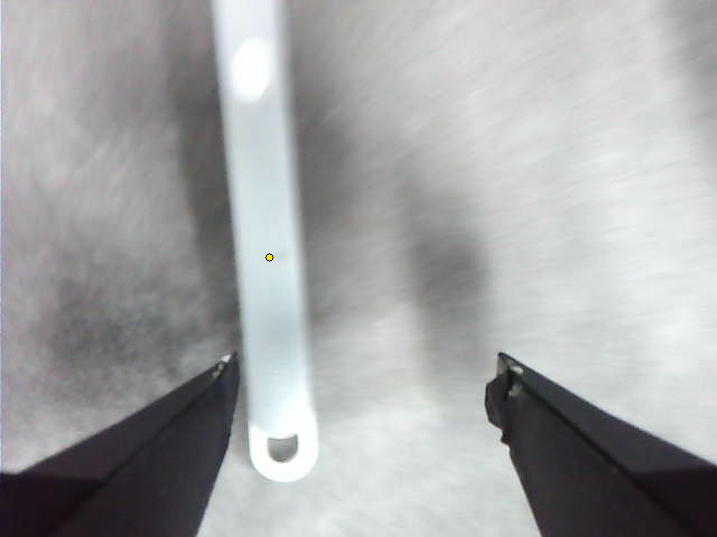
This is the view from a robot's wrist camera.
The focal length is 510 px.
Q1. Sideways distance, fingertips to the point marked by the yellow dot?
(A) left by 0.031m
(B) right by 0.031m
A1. A

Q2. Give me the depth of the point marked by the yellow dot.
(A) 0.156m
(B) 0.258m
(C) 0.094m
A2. A

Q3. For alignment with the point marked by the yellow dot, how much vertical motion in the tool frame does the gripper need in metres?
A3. Up by 0.020m.

